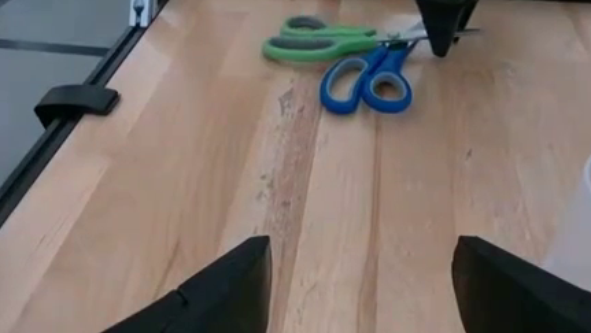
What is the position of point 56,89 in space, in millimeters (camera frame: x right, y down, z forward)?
(-192, -62, 365)

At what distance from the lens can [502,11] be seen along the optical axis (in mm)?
447

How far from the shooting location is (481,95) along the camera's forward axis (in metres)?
0.355

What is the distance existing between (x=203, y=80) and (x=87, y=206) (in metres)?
0.147

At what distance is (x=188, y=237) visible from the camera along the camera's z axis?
270 millimetres

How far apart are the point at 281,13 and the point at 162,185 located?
0.246 meters

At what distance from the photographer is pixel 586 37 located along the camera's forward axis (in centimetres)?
40.9

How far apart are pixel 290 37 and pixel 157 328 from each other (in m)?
0.370

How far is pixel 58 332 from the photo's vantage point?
0.760 feet

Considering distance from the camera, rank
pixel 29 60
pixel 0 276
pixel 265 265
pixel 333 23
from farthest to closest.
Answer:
pixel 29 60, pixel 333 23, pixel 0 276, pixel 265 265

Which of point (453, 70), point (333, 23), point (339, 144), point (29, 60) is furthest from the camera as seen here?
point (29, 60)

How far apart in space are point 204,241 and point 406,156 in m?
0.149

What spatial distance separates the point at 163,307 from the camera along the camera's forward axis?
0.069 m

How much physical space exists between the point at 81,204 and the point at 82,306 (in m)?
0.075

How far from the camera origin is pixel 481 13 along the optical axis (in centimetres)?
44.6

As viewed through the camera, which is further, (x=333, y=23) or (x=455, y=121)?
(x=333, y=23)

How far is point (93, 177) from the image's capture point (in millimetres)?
308

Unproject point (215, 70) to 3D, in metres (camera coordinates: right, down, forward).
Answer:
(-0.069, -0.084, 0.392)

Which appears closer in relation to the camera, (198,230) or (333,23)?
(198,230)

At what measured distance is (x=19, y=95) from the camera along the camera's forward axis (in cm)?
178.4

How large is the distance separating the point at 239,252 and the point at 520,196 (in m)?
0.245

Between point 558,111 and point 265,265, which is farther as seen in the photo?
point 558,111

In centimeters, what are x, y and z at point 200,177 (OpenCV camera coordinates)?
(-6.4, 0.8, 30.4)
